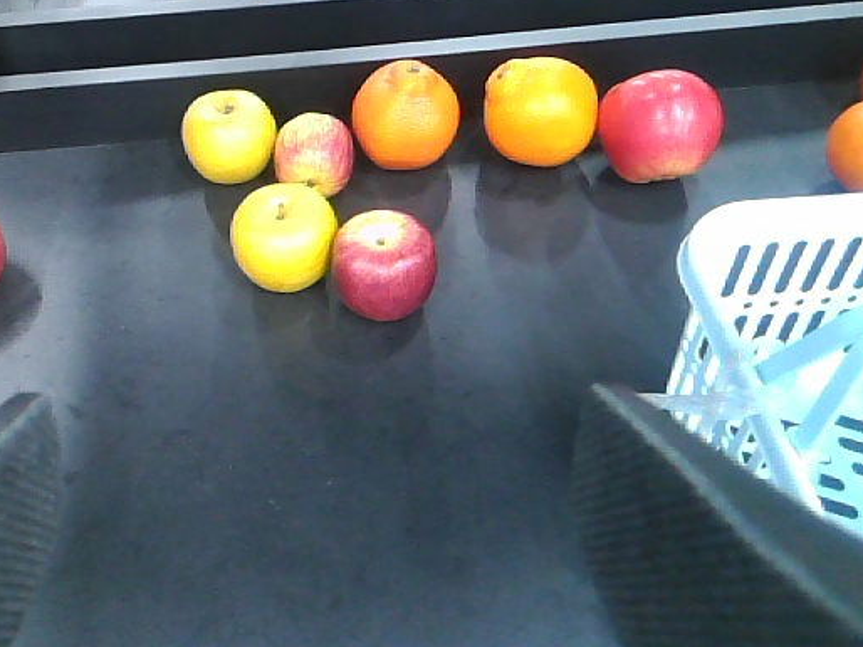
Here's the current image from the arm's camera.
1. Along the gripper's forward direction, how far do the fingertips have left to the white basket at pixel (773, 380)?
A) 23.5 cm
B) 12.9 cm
A
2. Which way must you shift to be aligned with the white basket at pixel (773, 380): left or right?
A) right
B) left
A
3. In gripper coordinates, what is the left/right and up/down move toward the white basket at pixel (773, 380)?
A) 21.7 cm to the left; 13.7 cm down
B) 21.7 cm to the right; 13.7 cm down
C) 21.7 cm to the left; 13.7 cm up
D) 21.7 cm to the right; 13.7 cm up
B
